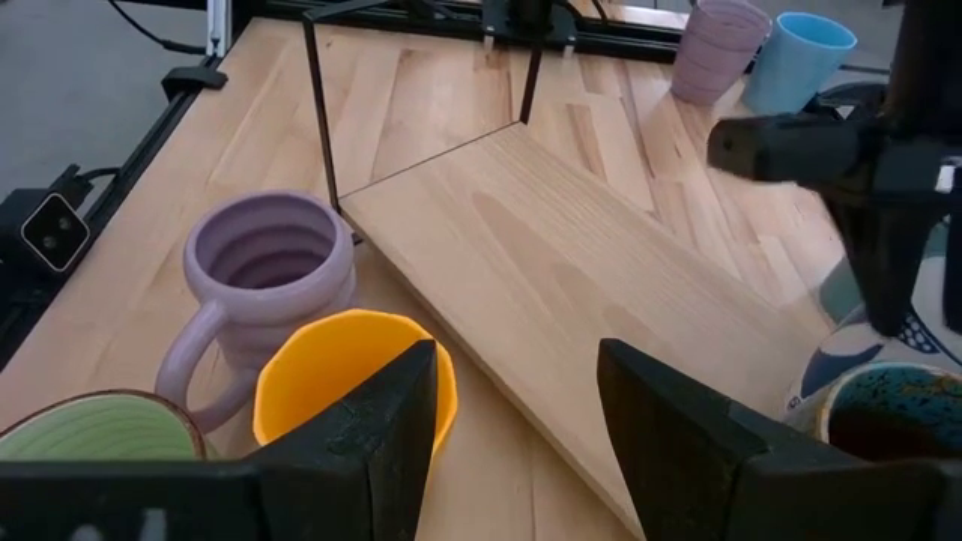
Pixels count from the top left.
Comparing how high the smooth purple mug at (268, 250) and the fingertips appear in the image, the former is higher.
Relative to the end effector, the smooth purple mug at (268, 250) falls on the left.
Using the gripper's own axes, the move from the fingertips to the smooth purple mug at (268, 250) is 140 mm left, 35 mm down and 187 mm forward.
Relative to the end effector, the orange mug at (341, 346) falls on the left.
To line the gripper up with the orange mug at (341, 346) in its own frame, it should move 82 mm left and 69 mm down.
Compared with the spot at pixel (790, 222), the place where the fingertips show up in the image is lower.
